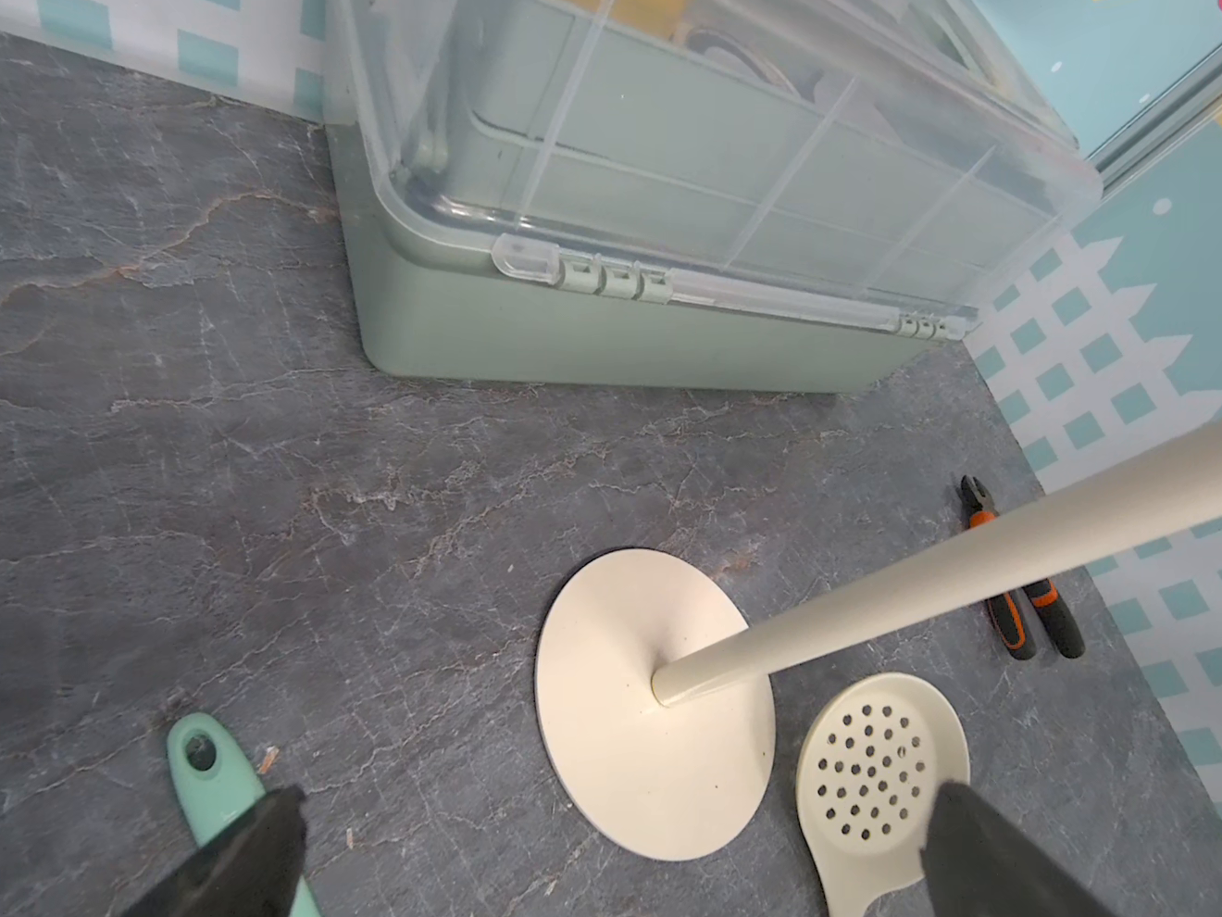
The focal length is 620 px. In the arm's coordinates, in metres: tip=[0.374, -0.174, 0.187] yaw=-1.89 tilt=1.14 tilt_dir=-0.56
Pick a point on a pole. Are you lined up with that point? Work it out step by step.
Pole: pixel (1208, 482)
Spot straight below the gripper: (385, 891)
Gap right in the image ≈ 0.108 m
Gap up in the image ≈ 0.059 m
Image right, in the arm's axes = (cos(yaw), sin(yaw)) = (cos(-1.89), sin(-1.89)) = (-0.314, -0.949)
Image up, in the arm's axes = (-sin(yaw), cos(yaw)) = (0.949, -0.314)
Move = gap right × image right + gap up × image up = 0.108 × (-0.314, -0.949) + 0.059 × (0.949, -0.314) = (0.022, -0.121) m
Target = tip + move = (0.374, -0.174) + (0.022, -0.121) = (0.396, -0.295) m
Length of the move = √(0.022² + (-0.121)²) = 0.123 m
Lined up (within 0.02 m)? 0.123 ≥ 0.02, so no
